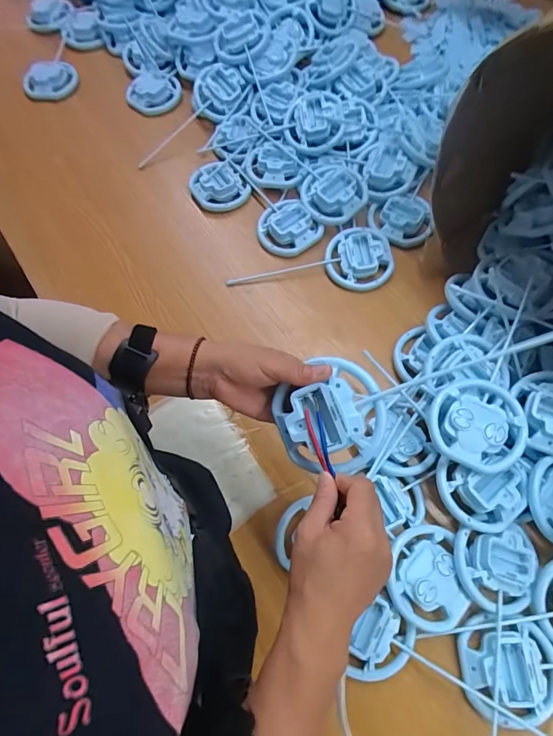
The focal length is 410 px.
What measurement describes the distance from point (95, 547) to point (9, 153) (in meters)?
0.956

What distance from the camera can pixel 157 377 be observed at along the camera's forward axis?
38.5cm

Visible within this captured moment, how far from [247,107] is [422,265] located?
0.480 m

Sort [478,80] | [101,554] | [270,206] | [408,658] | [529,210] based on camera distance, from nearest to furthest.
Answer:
[101,554] < [408,658] < [478,80] < [529,210] < [270,206]

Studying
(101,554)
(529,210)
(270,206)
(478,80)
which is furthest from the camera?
(270,206)

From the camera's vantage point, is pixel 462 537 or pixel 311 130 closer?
pixel 462 537

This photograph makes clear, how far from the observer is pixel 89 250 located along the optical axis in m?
0.735

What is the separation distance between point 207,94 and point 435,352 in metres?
0.660

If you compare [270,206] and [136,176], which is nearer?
[270,206]

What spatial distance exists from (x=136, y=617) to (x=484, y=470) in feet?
1.280

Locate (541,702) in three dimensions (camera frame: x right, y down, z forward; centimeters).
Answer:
(25.9, 32.7, 37.6)

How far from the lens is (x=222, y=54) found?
81.6 cm

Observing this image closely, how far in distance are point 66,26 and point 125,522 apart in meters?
1.220

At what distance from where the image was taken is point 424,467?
1.567 ft

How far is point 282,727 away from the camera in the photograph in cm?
23.8

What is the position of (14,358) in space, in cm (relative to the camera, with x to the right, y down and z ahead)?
(-13.0, -0.4, 20.3)

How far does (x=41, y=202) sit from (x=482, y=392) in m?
0.829

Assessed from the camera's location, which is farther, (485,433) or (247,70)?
(247,70)

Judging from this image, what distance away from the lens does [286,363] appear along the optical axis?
0.361m

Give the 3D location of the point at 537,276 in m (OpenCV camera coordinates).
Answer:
(0.318, -0.111, 0.500)

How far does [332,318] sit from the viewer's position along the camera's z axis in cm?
61.2

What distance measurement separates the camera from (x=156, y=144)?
81.4cm

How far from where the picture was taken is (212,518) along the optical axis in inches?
14.36
